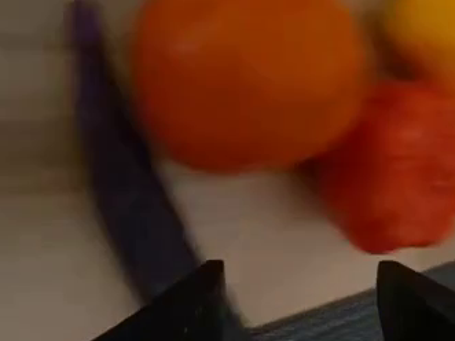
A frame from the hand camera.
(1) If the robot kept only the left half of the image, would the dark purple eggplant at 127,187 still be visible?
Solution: Yes.
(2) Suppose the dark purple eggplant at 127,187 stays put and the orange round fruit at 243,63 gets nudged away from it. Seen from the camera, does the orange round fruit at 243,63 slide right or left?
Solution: Right.
